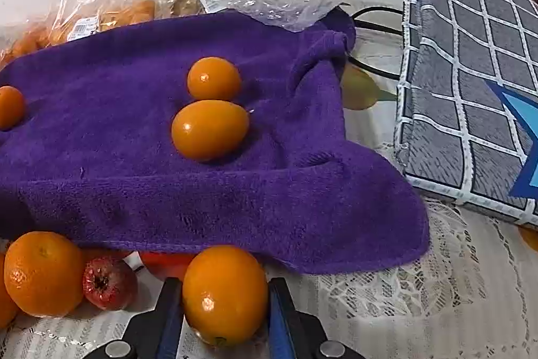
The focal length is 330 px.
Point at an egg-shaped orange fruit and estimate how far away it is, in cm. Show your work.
Pixel: (207, 129)
Edges: (171, 130), (247, 130)
Size in pixels = 247 - 171 = 76 px
Real size ≈ 3.9 cm
Distance from the camera = focal length × real size / size in pixels = 330 × 3.9 / 76 = 16.9 cm
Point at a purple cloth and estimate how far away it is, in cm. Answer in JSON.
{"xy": [92, 168], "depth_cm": 19.0}
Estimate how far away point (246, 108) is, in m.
0.20
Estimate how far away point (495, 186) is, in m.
0.11
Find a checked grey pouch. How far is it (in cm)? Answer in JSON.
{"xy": [478, 41], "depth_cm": 17.8}
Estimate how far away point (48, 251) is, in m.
0.12
